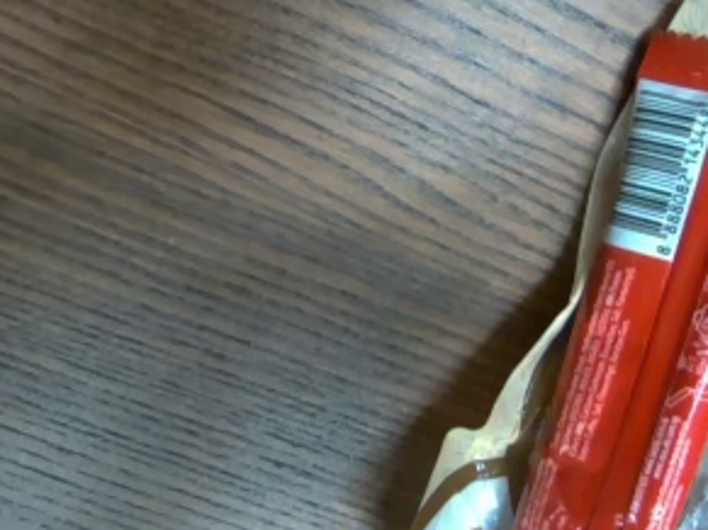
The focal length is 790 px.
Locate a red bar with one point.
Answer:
[689, 346]

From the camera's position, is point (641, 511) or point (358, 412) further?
point (358, 412)

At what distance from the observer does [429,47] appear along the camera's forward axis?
15.5 centimetres

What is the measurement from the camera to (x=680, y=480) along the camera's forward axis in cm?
15.1

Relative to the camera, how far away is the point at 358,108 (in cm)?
15.7

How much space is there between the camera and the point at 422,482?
18.4cm

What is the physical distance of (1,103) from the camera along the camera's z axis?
0.151 meters

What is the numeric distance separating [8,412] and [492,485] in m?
0.106

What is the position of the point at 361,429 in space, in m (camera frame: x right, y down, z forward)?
(0.001, 0.036, 0.178)

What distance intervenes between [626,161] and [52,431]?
0.437 ft

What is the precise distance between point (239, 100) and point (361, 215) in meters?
0.034

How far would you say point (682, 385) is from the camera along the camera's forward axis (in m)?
0.150

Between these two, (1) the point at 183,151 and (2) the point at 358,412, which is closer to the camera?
(1) the point at 183,151

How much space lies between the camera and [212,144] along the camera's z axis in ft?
0.515

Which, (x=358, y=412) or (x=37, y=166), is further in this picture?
(x=358, y=412)

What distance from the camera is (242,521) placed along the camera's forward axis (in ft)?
0.599

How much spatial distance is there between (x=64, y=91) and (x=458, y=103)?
0.078 m

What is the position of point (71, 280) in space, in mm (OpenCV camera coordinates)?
(-59, 3, 162)
